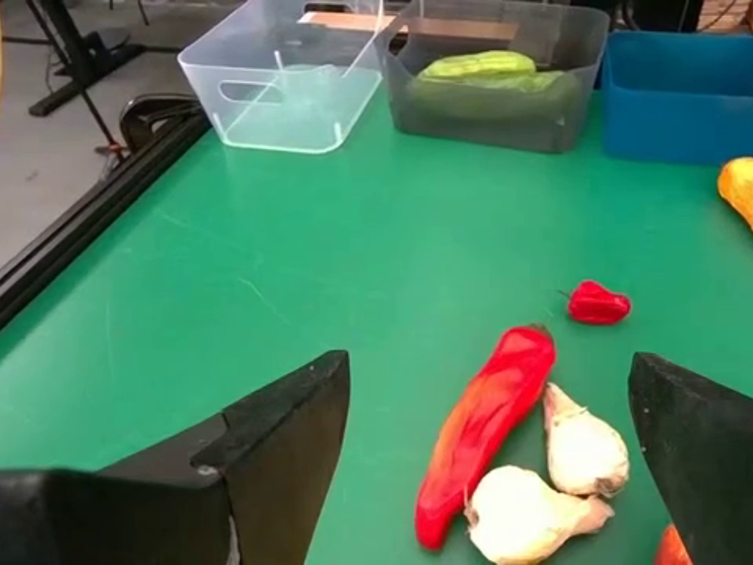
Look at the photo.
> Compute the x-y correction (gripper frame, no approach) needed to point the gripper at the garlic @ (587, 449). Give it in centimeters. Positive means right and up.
[+5.6, -9.5]
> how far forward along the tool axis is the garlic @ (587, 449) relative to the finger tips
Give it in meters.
0.099
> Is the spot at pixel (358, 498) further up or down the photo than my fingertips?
down
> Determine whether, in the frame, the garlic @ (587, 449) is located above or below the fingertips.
below
